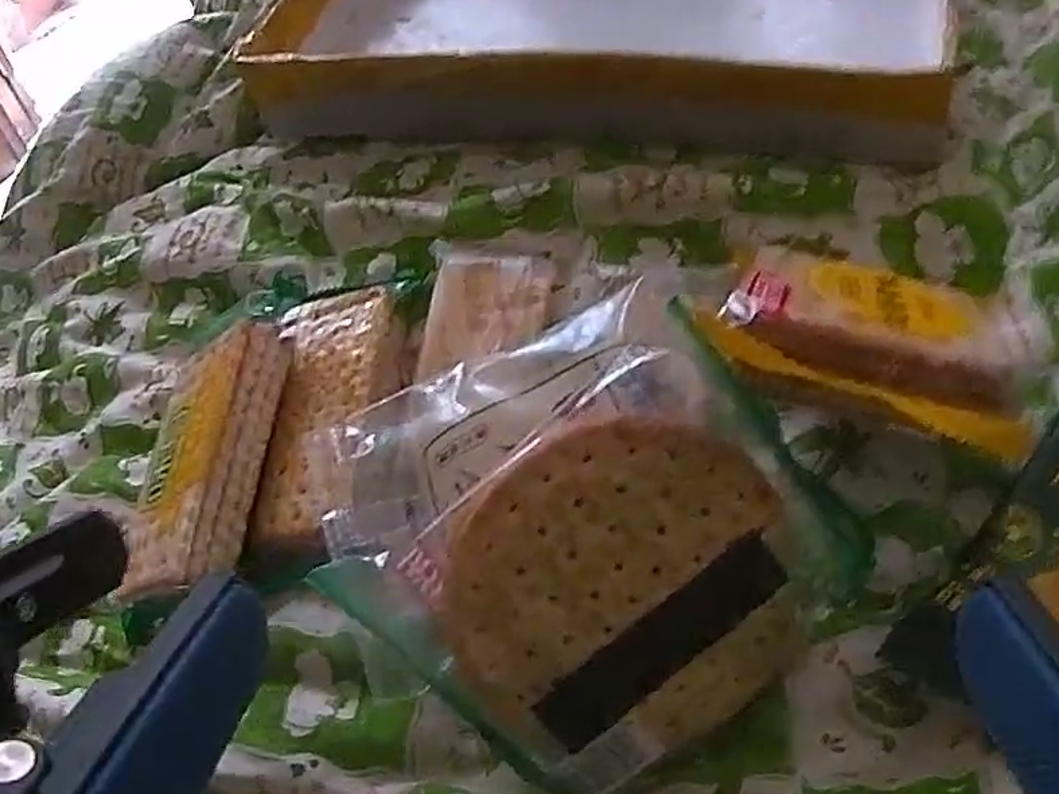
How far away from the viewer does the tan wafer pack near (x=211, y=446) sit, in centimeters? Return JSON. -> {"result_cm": 20.7}
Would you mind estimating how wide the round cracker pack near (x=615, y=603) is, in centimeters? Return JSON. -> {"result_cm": 7.3}
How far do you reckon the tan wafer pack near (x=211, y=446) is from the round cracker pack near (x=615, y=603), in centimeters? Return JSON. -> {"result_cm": 12.3}
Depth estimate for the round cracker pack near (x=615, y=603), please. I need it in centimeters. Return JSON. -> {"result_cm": 15.8}
